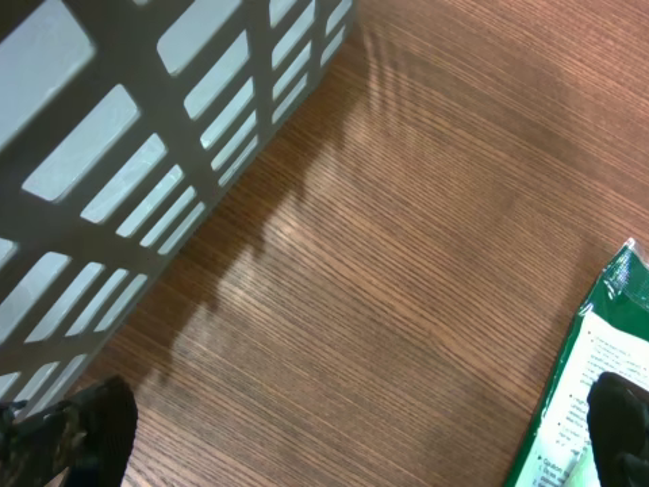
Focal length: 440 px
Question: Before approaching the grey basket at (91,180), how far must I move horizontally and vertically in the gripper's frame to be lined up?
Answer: 5.8 centimeters to the left / 4.3 centimeters up.

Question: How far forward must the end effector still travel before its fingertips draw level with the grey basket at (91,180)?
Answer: About 1.9 centimeters.

